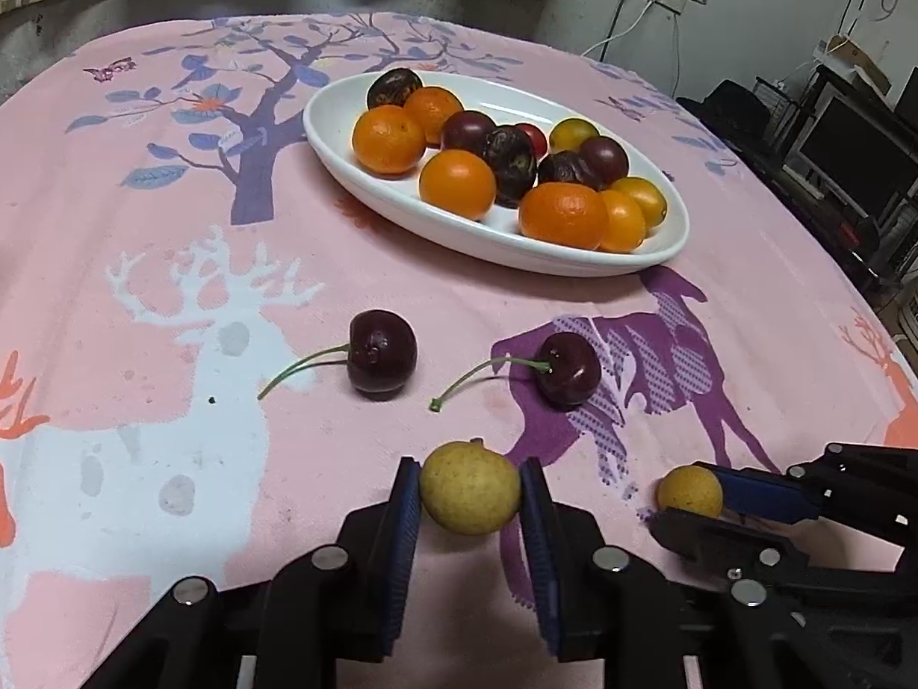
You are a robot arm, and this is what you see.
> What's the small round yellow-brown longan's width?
0.025 meters
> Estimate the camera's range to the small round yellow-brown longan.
0.106 meters
